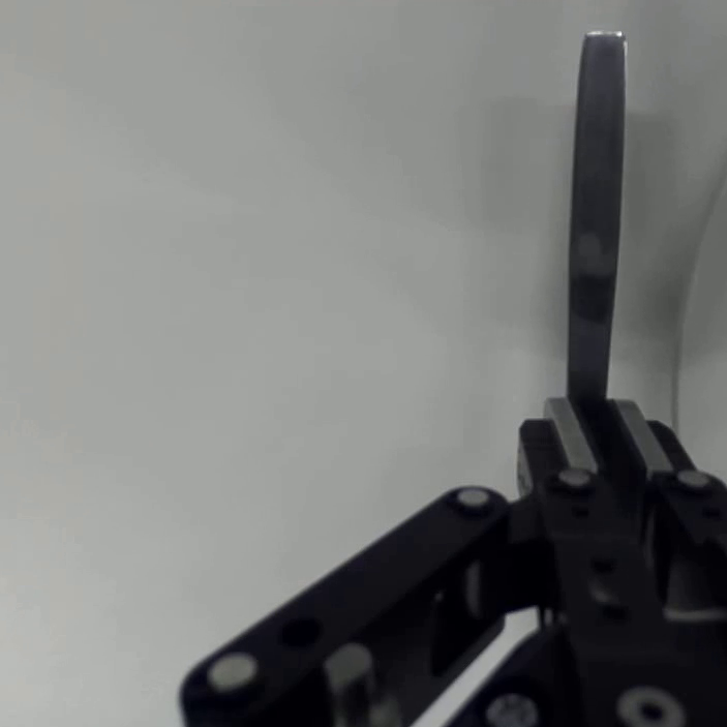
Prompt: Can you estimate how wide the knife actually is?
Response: 1.2 cm

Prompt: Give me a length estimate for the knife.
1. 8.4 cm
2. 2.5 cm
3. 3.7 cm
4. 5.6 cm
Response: 1

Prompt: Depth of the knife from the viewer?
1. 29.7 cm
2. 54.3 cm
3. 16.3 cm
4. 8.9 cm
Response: 3

